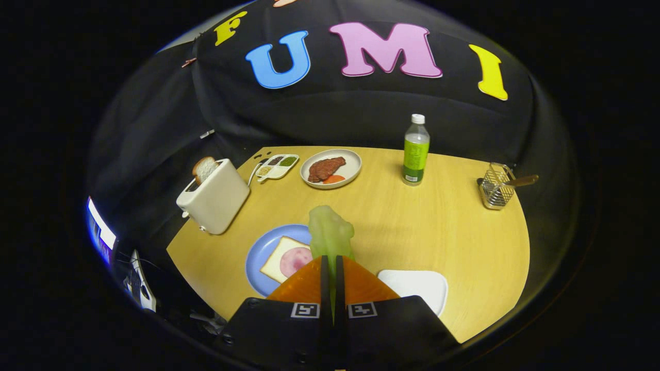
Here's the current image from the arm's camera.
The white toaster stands 167 mm high.
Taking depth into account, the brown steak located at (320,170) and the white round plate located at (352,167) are 107 mm apart.
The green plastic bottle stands 212 mm high.
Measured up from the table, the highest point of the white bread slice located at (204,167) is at 208 mm.
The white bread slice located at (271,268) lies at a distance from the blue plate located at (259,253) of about 59 mm.
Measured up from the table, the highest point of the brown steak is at 33 mm.
